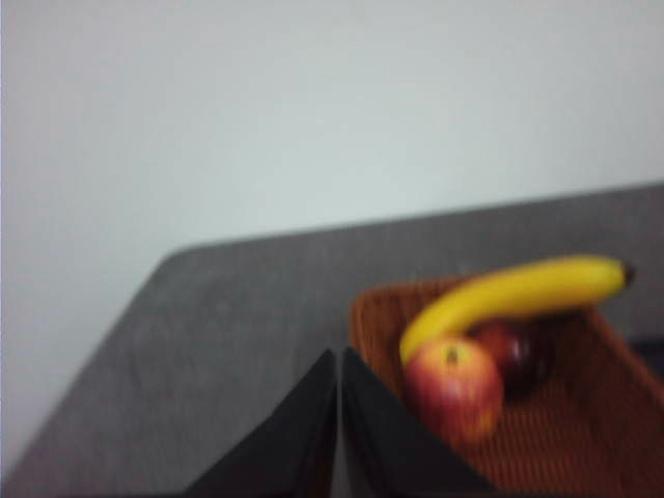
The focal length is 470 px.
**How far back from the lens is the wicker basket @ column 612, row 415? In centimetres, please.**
Approximately 32.6 cm.

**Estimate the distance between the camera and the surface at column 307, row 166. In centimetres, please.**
Approximately 70.7 cm.

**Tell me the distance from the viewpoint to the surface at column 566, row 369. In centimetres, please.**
Approximately 38.2 cm.

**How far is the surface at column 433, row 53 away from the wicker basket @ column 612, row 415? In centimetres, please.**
Approximately 50.6 cm.

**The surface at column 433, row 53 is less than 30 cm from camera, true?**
No.

